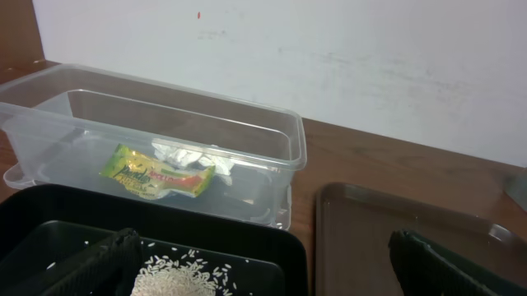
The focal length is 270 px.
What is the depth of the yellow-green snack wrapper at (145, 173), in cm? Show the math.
True size ≈ 10.4 cm
Edge pixels: (106, 164), (206, 189)
Apparent size = √((206 - 106)² + (189 - 164)²) = 103 px
Depth = focal length · true size / apparent size = 270 · 10.4 / 103 = 27.3 cm
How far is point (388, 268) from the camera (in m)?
0.30
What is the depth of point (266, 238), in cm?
26.2
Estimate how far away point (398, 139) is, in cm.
61.6
